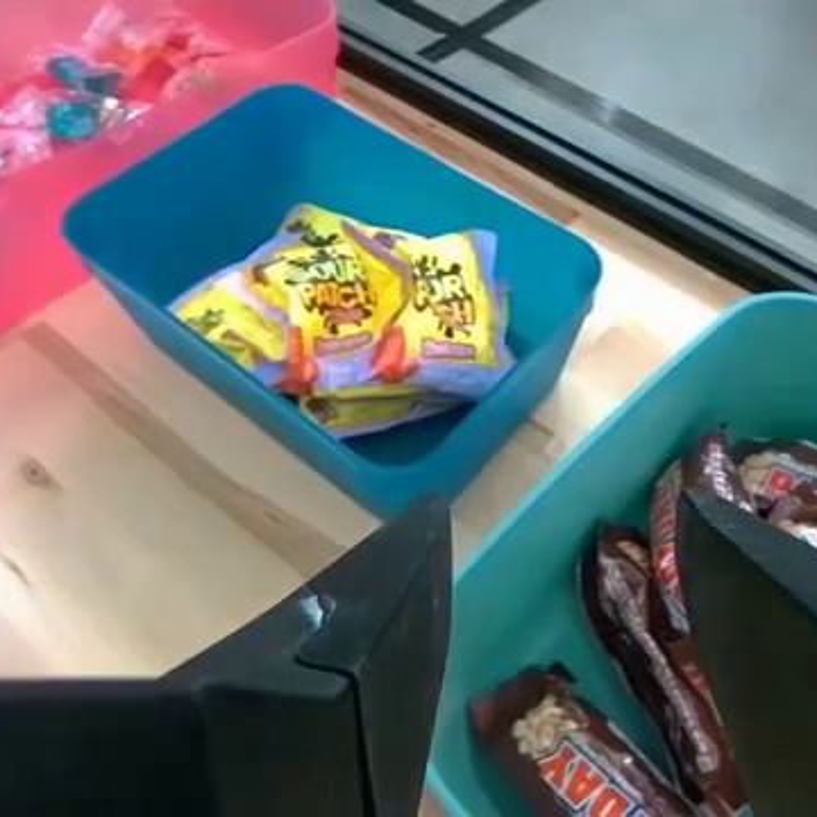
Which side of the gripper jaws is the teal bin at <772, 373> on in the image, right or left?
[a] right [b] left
a
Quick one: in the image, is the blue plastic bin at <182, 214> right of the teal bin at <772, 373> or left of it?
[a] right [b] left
b
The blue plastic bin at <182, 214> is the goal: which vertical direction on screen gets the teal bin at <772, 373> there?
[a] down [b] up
b
